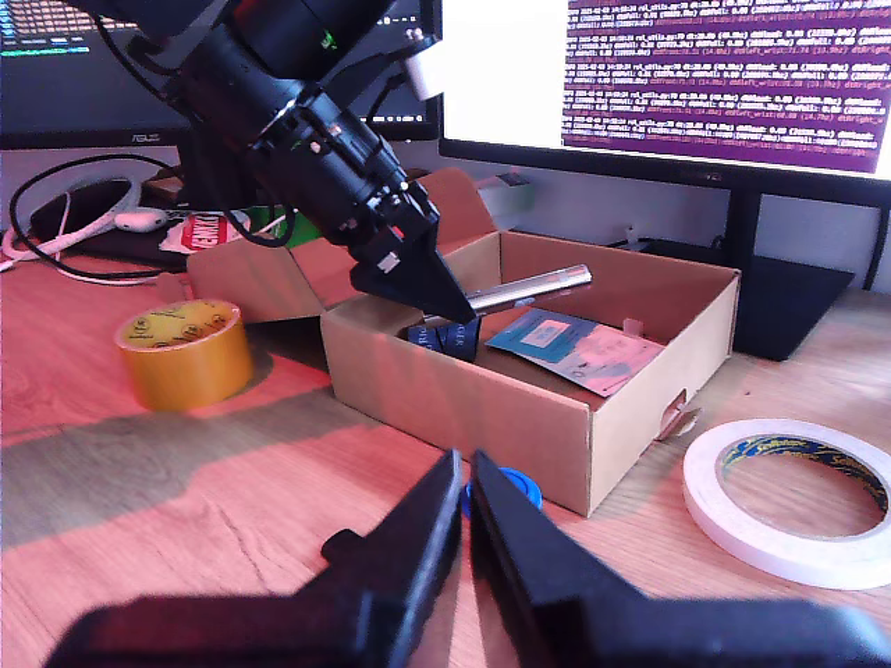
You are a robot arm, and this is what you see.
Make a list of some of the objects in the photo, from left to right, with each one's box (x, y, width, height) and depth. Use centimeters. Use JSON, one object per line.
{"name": "computer monitor", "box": [0, 0, 439, 149], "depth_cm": 69.3}
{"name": "white cable", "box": [0, 178, 141, 93], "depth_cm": 79.3}
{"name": "yellow tape roll", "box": [116, 301, 137, 110], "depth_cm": 43.2}
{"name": "cardboard box", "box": [163, 168, 576, 347], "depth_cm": 30.8}
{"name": "computer monitor", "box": [440, 0, 451, 359], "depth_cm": 43.8}
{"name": "white tape roll", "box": [684, 420, 207, 170], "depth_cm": 27.9}

